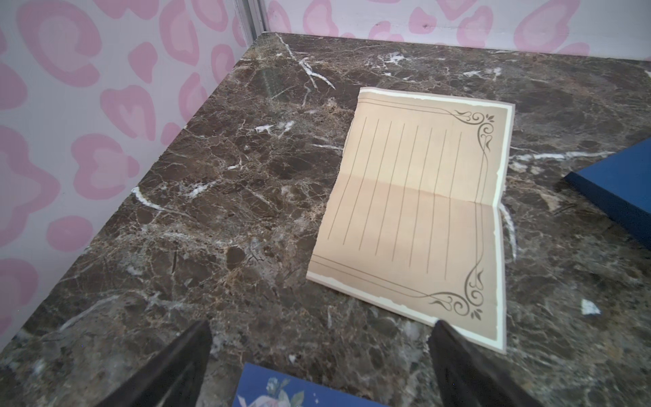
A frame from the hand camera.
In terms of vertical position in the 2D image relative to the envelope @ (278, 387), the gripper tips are further up.
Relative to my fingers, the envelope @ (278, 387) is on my left.
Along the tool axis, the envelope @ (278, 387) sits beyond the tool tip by 11 mm.
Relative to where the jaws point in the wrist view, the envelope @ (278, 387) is 63 mm down.
